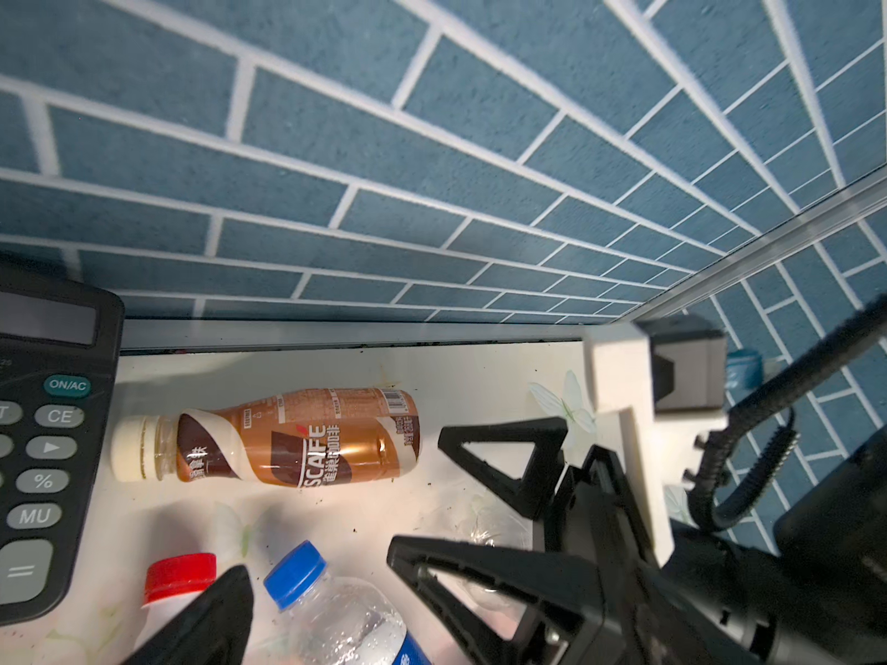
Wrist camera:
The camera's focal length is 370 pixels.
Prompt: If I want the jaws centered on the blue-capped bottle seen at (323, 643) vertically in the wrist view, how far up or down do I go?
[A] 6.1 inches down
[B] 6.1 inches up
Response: A

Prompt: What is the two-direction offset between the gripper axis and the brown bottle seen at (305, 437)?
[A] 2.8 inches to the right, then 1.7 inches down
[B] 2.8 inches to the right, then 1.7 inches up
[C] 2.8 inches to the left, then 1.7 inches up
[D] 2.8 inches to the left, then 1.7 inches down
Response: D

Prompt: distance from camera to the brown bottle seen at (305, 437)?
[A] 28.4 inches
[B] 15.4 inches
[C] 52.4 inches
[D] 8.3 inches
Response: D

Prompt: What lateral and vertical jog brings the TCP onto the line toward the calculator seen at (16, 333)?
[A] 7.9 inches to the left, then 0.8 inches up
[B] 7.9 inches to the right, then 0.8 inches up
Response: A

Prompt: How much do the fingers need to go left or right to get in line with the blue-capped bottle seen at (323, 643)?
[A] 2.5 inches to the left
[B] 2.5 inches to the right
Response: A

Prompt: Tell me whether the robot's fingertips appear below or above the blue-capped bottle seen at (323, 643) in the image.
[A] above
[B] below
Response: A

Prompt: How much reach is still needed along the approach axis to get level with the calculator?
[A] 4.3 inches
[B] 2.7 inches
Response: A

